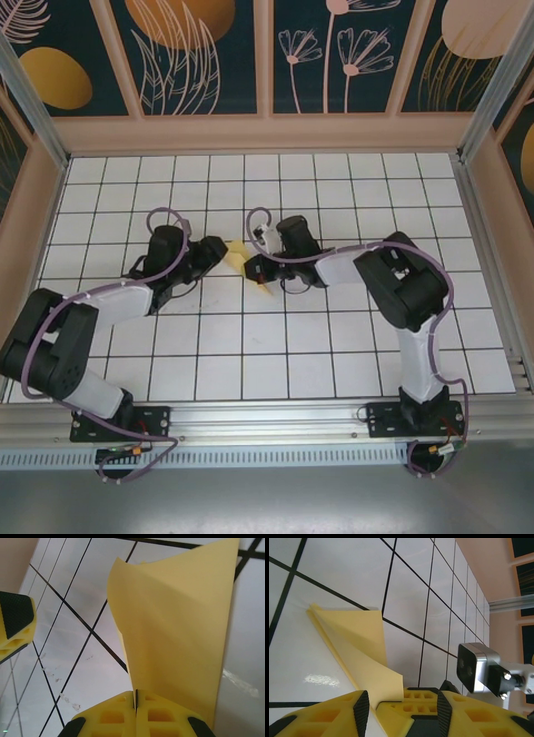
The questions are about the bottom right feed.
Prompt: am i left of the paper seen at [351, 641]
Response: No

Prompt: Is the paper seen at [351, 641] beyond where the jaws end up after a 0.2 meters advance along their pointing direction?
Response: No

